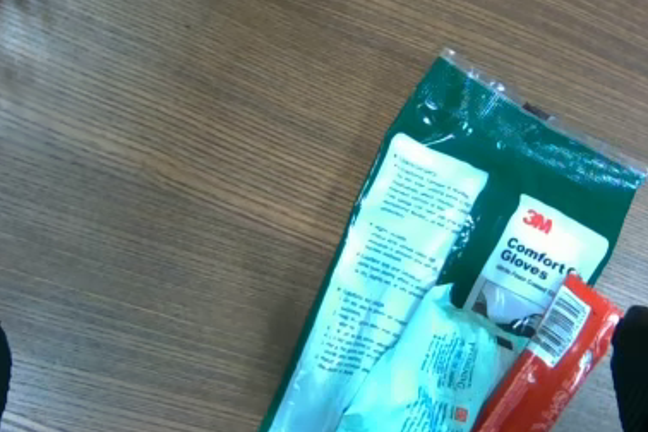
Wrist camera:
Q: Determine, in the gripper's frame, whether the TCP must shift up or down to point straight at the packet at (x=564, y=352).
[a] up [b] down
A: [b] down
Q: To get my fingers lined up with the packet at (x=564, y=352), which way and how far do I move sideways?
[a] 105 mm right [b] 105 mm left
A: [a] 105 mm right
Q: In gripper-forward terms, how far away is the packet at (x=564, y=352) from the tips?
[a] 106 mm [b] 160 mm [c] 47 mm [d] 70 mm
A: [a] 106 mm
